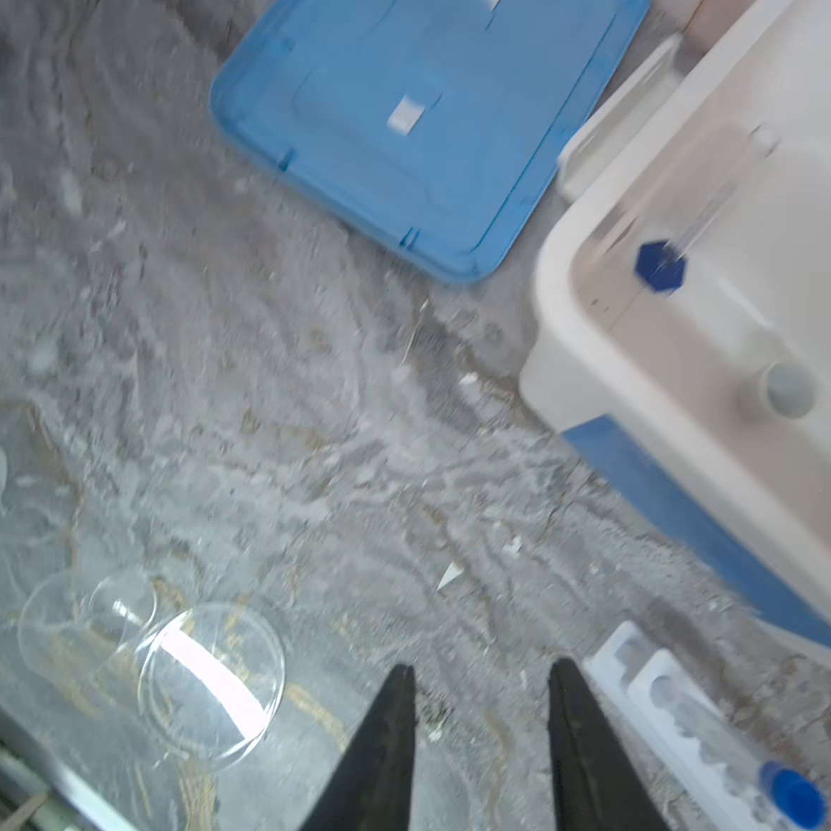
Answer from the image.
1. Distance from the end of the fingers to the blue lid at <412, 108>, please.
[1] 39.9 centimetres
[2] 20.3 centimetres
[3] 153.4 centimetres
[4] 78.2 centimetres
1
